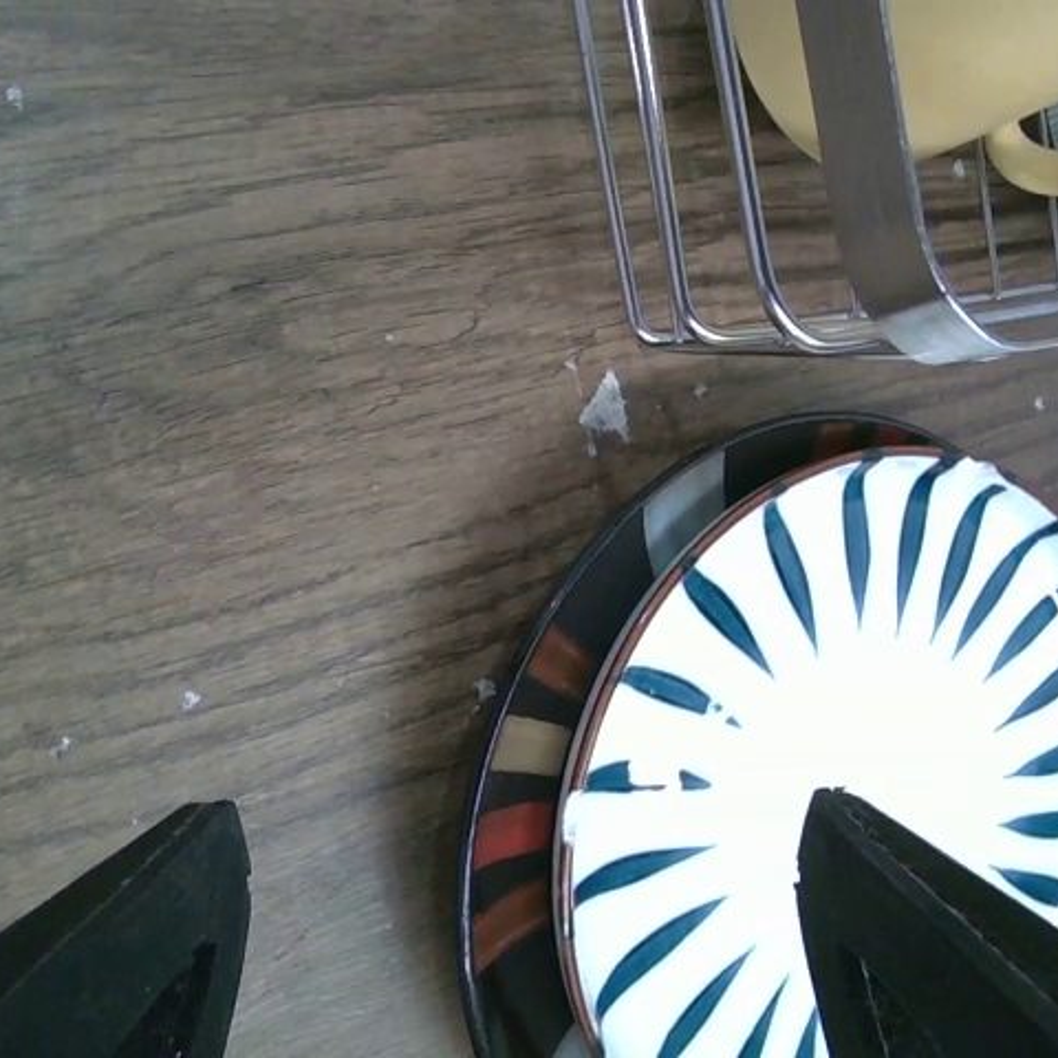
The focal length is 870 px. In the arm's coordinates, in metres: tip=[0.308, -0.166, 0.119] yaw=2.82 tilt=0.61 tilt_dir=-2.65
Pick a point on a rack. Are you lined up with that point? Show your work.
Rack: at (898, 307)
Spot straight below the gripper: (313, 690)
Offset right in the image: about 0.061 m
Offset up in the image: about 0.066 m
Image right, in the arm's axes = (cos(yaw), sin(yaw)) = (cos(2.82), sin(2.82)) = (-0.949, 0.316)
Image up, in the arm's axes = (-sin(yaw), cos(yaw)) = (-0.316, -0.949)
Move = offset right * image right + offset up * image up = 0.061 * (-0.949, 0.316) + 0.066 * (-0.316, -0.949) = (-0.079, -0.043) m
Goal = tip + move = (0.308, -0.166) + (-0.079, -0.043) = (0.229, -0.209) m
Length of the move = sqrt((-0.079)^2 + (-0.043)^2) = 0.090 m
Lined up (within 0.02 m)? 0.090 >= 0.02, so no
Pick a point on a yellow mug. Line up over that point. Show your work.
Yellow mug: at (981, 65)
Spot straight below the gripper: (313, 690)
Offset right in the image: about 0.124 m
Offset up in the image: about 0.131 m
Image right, in the arm's axes = (cos(yaw), sin(yaw)) = (cos(2.82), sin(2.82)) = (-0.949, 0.316)
Image up, in the arm's axes = (-sin(yaw), cos(yaw)) = (-0.316, -0.949)
Move = offset right * image right + offset up * image up = 0.124 * (-0.949, 0.316) + 0.131 * (-0.316, -0.949) = (-0.159, -0.085) m
Goal = tip + move = (0.308, -0.166) + (-0.159, -0.085) = (0.149, -0.251) m
Length of the move = sqrt((-0.159)^2 + (-0.085)^2) = 0.180 m
Lined up already (within 0.02 m)? 0.180 >= 0.02, so no
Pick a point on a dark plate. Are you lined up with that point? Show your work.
Dark plate: at (512, 981)
Spot straight below the gripper: (313, 690)
Offset right in the image: about 0.037 m
Offset up in the image: about -0.065 m
Image right, in the arm's axes = (cos(yaw), sin(yaw)) = (cos(2.82), sin(2.82)) = (-0.949, 0.316)
Image up, in the arm's axes = (-sin(yaw), cos(yaw)) = (-0.316, -0.949)
Move = offset right * image right + offset up * image up = 0.037 * (-0.949, 0.316) + (-0.065) * (-0.316, -0.949) = (-0.015, 0.073) m
Goal = tip + move = (0.308, -0.166) + (-0.015, 0.073) = (0.293, -0.093) m
Length of the move = sqrt((-0.015)^2 + 0.073^2) = 0.075 m
Lined up (within 0.02 m)? 0.075 >= 0.02, so no
